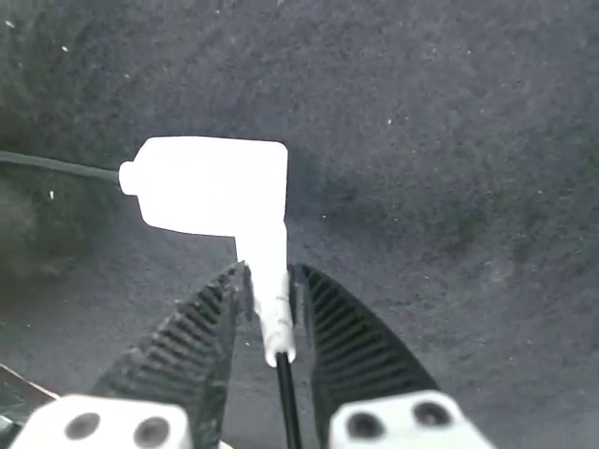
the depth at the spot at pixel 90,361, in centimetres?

Close to 22cm.

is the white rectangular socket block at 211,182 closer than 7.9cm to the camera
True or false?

False

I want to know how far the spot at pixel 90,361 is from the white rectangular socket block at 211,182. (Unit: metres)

Estimated: 0.14m.

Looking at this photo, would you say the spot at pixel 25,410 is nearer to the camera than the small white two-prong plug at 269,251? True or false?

False

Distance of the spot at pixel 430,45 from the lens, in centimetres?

Its depth is about 12cm.

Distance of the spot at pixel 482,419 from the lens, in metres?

About 0.22m.

